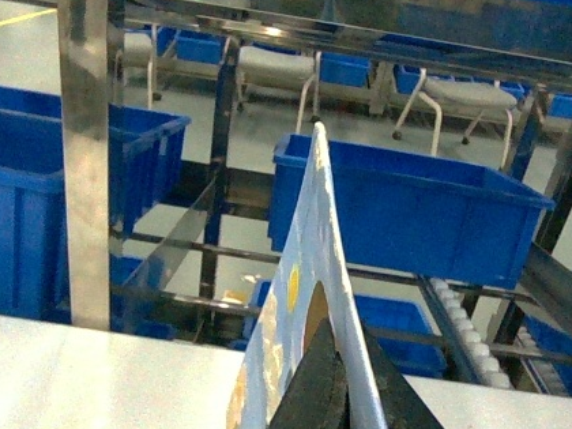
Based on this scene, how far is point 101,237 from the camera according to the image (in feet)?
1.579

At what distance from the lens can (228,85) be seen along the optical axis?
1133mm

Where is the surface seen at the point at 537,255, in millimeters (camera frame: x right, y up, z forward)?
(478, -78, 1035)

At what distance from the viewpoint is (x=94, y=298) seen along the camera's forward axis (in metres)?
0.510

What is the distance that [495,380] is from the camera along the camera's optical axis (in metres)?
0.651

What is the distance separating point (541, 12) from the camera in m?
0.371

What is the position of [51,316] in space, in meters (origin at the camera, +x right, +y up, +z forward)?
(-0.266, -0.116, 0.623)

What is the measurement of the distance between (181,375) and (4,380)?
0.146 metres

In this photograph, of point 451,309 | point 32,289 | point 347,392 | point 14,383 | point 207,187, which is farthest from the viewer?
point 207,187

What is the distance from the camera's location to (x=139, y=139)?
847 millimetres

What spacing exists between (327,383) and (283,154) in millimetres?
864

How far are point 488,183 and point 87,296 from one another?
0.890m

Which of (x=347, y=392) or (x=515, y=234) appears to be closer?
(x=347, y=392)

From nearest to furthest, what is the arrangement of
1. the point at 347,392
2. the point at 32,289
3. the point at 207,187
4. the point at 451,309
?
the point at 347,392
the point at 32,289
the point at 451,309
the point at 207,187

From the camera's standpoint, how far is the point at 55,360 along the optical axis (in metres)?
0.483

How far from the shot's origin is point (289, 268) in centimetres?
15.6

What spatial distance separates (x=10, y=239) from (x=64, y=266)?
6.7 centimetres

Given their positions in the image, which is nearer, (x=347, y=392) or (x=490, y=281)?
(x=347, y=392)

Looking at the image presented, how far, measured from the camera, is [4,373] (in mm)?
465

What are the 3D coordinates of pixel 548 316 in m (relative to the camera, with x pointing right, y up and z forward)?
(0.455, -0.178, 0.943)

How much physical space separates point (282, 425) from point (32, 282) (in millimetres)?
585

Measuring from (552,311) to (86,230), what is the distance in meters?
0.785
